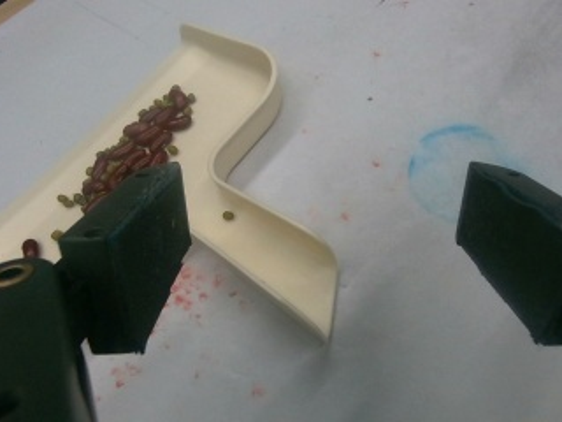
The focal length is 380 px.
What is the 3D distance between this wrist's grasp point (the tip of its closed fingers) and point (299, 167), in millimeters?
73

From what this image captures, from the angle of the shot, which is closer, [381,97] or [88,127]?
[381,97]

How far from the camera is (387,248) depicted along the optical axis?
148mm

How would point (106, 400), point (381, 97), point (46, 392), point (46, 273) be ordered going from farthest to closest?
1. point (381, 97)
2. point (106, 400)
3. point (46, 273)
4. point (46, 392)

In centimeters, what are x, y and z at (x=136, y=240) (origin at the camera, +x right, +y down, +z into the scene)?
(-2.9, 0.6, 7.9)

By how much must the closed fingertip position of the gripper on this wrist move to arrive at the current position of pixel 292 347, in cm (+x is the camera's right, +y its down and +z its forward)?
(-0.7, 5.5, 3.3)

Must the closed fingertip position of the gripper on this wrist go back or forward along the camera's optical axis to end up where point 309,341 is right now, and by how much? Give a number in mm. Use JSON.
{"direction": "forward", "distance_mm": 32}

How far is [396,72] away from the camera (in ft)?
0.628

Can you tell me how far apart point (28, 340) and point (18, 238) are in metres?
0.180

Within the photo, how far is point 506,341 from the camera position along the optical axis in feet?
0.396

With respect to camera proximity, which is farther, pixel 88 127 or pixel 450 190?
pixel 88 127

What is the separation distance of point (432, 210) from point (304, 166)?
61 millimetres

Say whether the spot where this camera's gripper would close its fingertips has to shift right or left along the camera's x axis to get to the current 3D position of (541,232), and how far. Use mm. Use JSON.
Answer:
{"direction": "right", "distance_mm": 41}

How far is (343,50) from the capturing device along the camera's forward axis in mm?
210

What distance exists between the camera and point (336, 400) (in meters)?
0.127

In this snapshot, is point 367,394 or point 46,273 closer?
point 46,273

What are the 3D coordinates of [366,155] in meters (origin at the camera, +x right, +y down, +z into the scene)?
(0.039, -0.025, 0.172)

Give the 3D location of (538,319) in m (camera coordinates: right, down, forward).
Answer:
(0.053, 0.022, 0.075)

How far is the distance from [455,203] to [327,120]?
0.242 feet

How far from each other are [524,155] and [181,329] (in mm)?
157

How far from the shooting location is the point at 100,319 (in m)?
0.075

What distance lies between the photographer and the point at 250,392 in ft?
0.446

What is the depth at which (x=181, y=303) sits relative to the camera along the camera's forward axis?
0.161 meters

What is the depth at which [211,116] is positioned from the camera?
0.211 metres

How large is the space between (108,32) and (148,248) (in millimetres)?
265

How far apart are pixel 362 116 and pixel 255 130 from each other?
0.053 meters

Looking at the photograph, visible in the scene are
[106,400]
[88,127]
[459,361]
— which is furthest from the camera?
[88,127]
